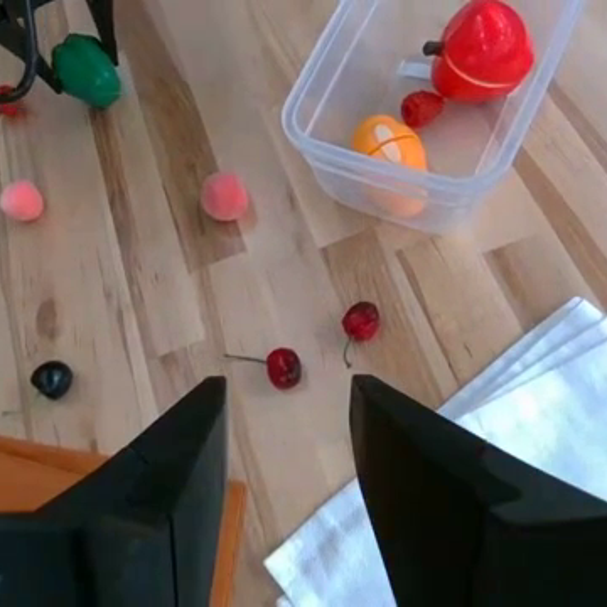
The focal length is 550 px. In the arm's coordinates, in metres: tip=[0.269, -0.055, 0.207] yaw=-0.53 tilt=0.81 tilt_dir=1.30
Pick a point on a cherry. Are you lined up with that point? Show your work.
Cherry: pixel (361, 314)
Where the gripper would land, going straight down: (365, 492)
Error right in the image ≈ 0.007 m
Error up in the image ≈ 0.098 m
Image right, in the arm's axes = (cos(yaw), sin(yaw)) = (cos(-0.53), sin(-0.53)) = (0.863, -0.506)
Image up, in the arm's axes = (-sin(yaw), cos(yaw)) = (0.506, 0.863)
Move = error right · image right + error up · image up = 0.007 · (0.863, -0.506) + 0.098 · (0.506, 0.863) = (0.056, 0.081) m
Target = tip + move = (0.269, -0.055) + (0.056, 0.081) = (0.325, 0.026) m
Length of the move = √(0.056² + 0.081²) = 0.098 m
Lined up (within 0.02 m)? 0.098 ≥ 0.02, so no
